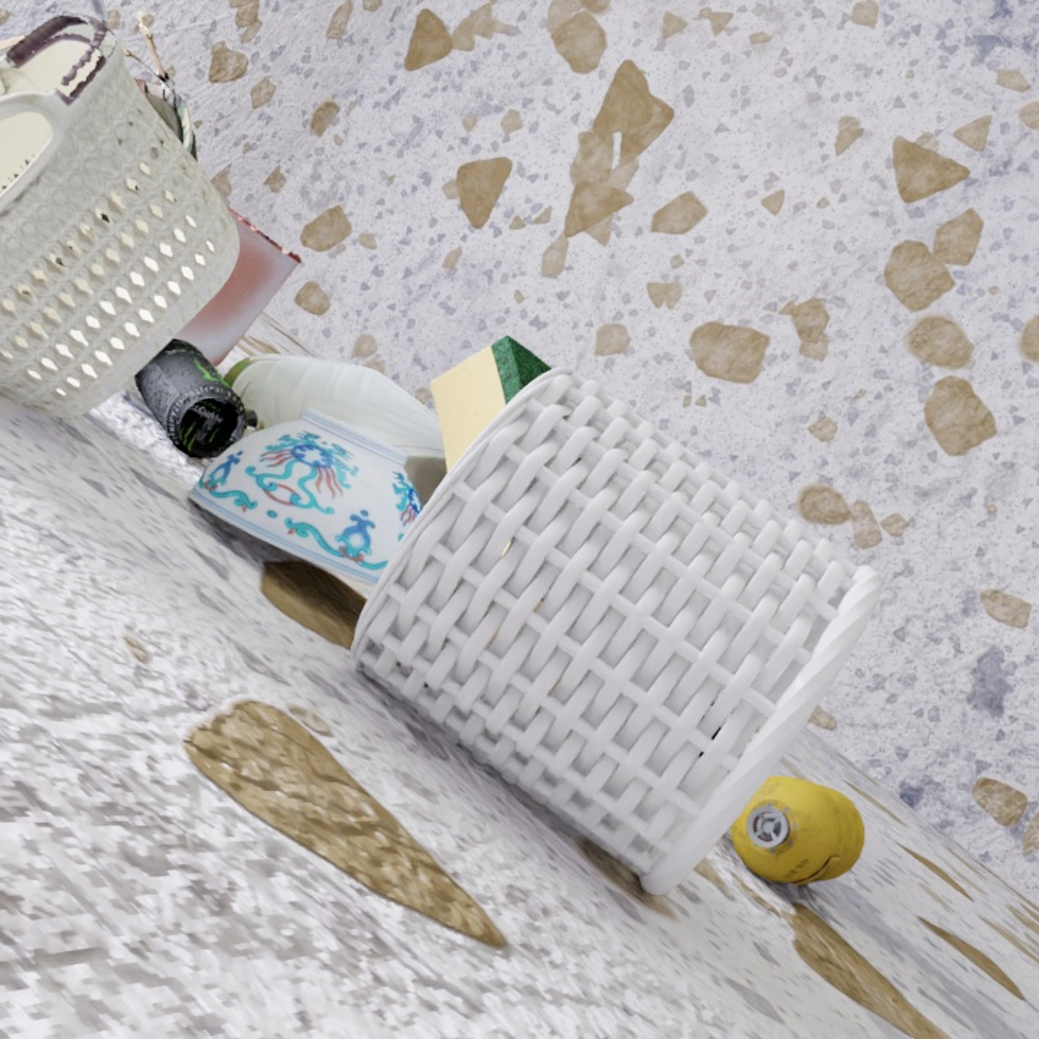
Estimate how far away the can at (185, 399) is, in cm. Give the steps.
Opposite edges: (153, 358), (228, 447)
Real size ≈ 8.0 cm
Size in the image = sqrt((228 - 153)^2 + (447 - 358)^2) = 116 px
Focal length ≈ 1320 px
Depth = focal length * real size / size in the image = 1320 * 8.0 / 116 = 91.0 cm
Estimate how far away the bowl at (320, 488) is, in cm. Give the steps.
Opposite edges: (228, 447), (405, 535)
Real size ≈ 11.5 cm
Size in the image = sqrt((405 - 228)^2 + (535 - 447)^2) = 198 px
Depth = focal length * real size / size in the image = 1320 * 11.5 / 198 = 76.7 cm
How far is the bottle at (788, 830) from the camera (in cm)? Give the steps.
Opposite edges: (729, 833), (864, 833)
Real size ≈ 9.2 cm
Size in the image = 864 - 729 = 135 px
Depth = focal length * real size / size in the image = 1320 * 9.2 / 135 = 90.0 cm
